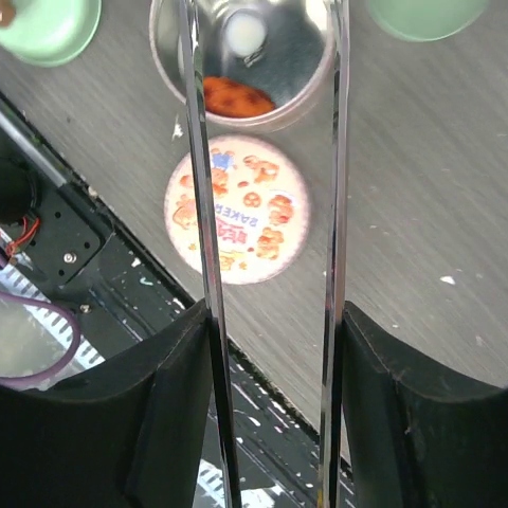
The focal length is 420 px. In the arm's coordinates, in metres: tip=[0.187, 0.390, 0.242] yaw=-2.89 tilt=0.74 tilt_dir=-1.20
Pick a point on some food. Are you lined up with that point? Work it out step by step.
Food: pixel (232, 100)
Where the gripper would land if lowered straight down: (308, 243)
Error right in the picture ≈ -0.060 m
Error up in the picture ≈ 0.120 m
Picture right, in the arm's axes = (cos(yaw), sin(yaw)) = (cos(-2.89), sin(-2.89)) = (-0.969, -0.249)
Picture up, in the arm's axes = (-sin(yaw), cos(yaw)) = (0.249, -0.969)
Move = error right × picture right + error up × picture up = -0.060 × (-0.969, -0.249) + 0.120 × (0.249, -0.969) = (0.088, -0.101) m
Goal = tip + move = (0.187, 0.390) + (0.088, -0.101) = (0.275, 0.289) m
Distance to move = √(0.088² + (-0.101)²) = 0.134 m
Lined up (within 0.02 m)? 0.134 ≥ 0.02, so no
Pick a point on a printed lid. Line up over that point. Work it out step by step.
Printed lid: pixel (258, 185)
Where the gripper would land if lowered straight down: (308, 243)
Error right in the picture ≈ -0.042 m
Error up in the picture ≈ 0.052 m
Picture right, in the arm's axes = (cos(yaw), sin(yaw)) = (cos(-2.89), sin(-2.89)) = (-0.969, -0.249)
Picture up, in the arm's axes = (-sin(yaw), cos(yaw)) = (0.249, -0.969)
Move = error right × picture right + error up × picture up = -0.042 × (-0.969, -0.249) + 0.052 × (0.249, -0.969) = (0.054, -0.040) m
Goal = tip + move = (0.187, 0.390) + (0.054, -0.040) = (0.241, 0.350) m
Distance to move = √(0.054² + (-0.040)²) = 0.067 m
Lined up already (within 0.02 m)? 0.067 ≥ 0.02, so no
